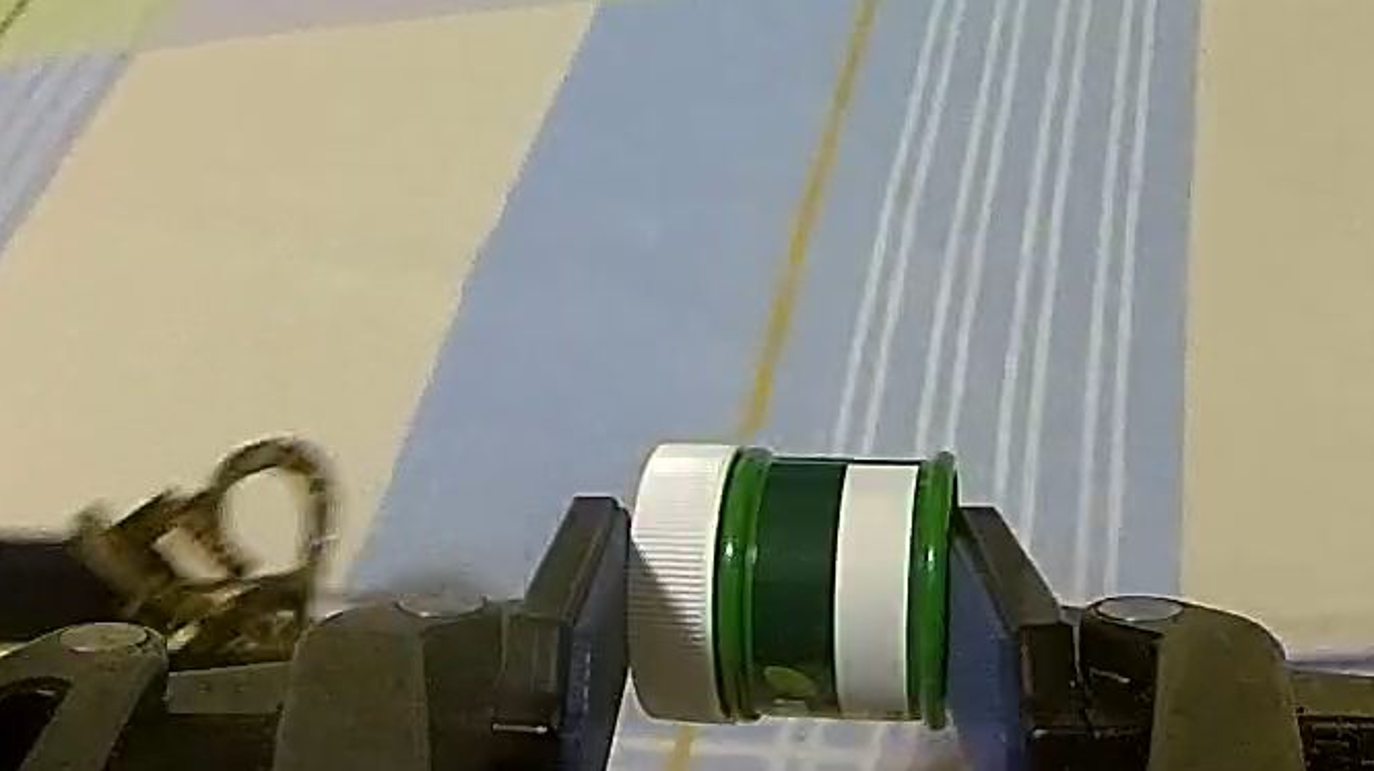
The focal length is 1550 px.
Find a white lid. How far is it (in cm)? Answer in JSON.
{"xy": [679, 481], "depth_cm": 13.5}
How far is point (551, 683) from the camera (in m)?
0.097
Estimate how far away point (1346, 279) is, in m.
0.266
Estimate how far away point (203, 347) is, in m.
0.325
